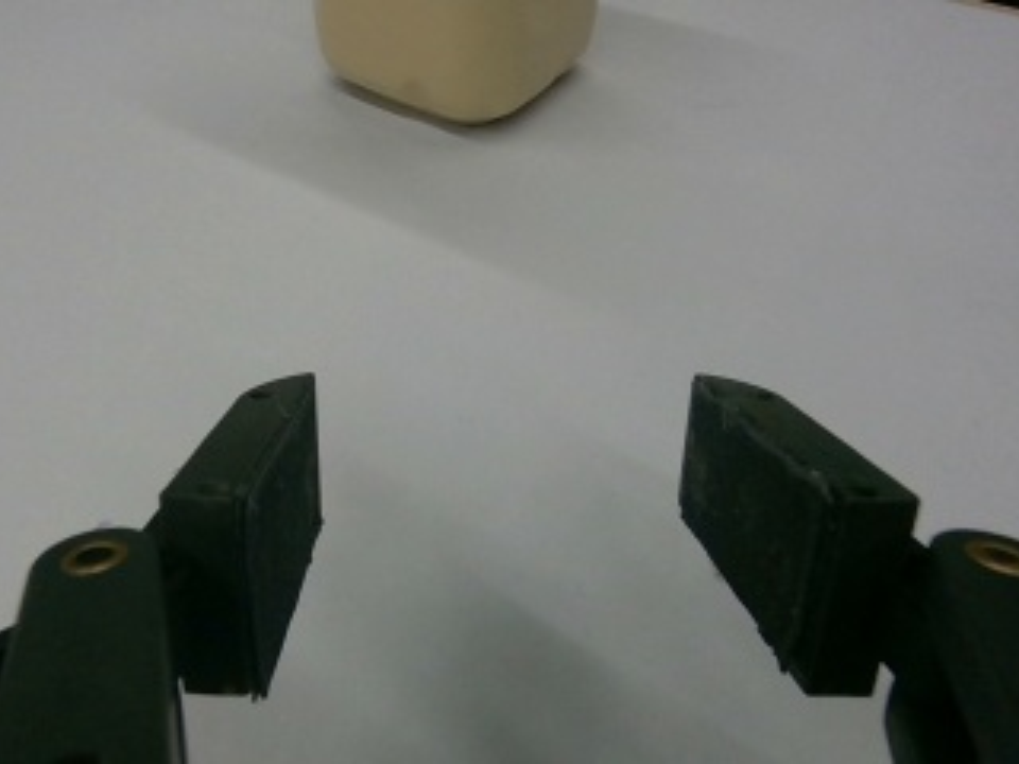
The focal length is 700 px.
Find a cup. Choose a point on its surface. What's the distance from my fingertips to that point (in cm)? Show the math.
Where the fingertips would meet: pixel (499, 421), depth ≈ 11.2 cm
Cup: pixel (456, 52), depth ≈ 21.3 cm
Forward = object depth - fingertip depth = 21.3 - 11.2 = 10.1 cm
Right of the fingertips ≈ -0.5 cm
Down from the fingertips ≈ -10.8 cm
Total distance = √(forward² + right² + down²) = √(10.1² + (-0.5)² + (-10.8)²) = 14.8 cm
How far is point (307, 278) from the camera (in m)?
0.189
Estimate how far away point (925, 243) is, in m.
0.202
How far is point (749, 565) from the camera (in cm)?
8.4
